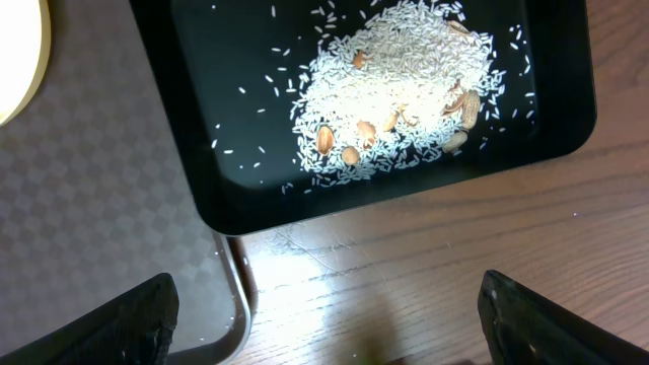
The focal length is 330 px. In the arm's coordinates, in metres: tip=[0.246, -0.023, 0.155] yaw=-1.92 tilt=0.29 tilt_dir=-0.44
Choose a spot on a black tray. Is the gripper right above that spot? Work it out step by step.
Black tray: at (210, 39)
Spot straight below the gripper: (316, 200)
Error right in the image ≈ -0.078 m
Error up in the image ≈ 0.117 m
Image right, in the arm's axes = (cos(yaw), sin(yaw)) = (cos(-1.92), sin(-1.92)) = (-0.342, -0.940)
Image up, in the arm's axes = (-sin(yaw), cos(yaw)) = (0.940, -0.342)
Move = error right × image right + error up × image up = -0.078 × (-0.342, -0.940) + 0.117 × (0.940, -0.342) = (0.137, 0.033) m
Goal = tip + move = (0.246, -0.023) + (0.137, 0.033) = (0.383, 0.010) m
Distance to move = √(0.137² + 0.033²) = 0.141 m
Lined up (within 0.02 m)? 0.141 ≥ 0.02, so no
